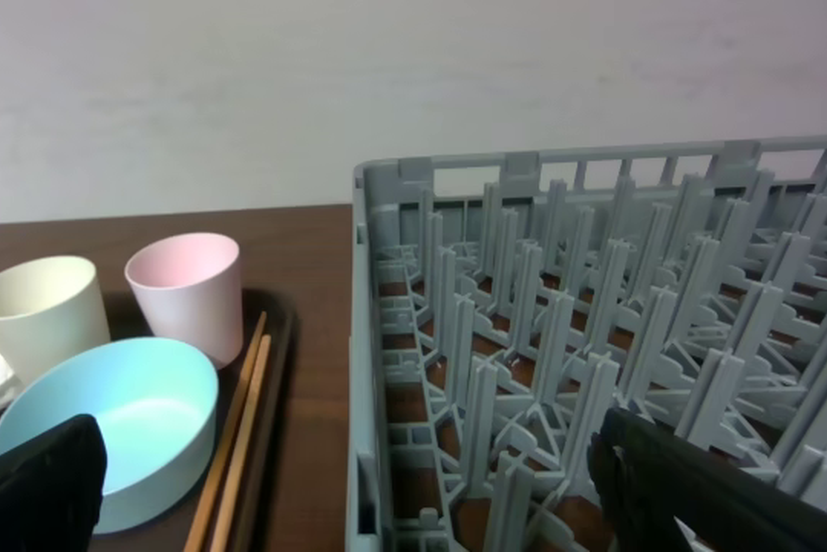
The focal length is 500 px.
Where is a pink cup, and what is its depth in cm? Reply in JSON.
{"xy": [183, 270], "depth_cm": 37.6}
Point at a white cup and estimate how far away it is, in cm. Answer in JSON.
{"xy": [46, 336], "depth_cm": 30.8}
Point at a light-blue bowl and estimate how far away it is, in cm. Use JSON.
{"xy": [141, 382], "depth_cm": 33.5}
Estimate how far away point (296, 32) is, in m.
0.532
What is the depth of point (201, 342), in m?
0.352
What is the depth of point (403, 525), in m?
0.245
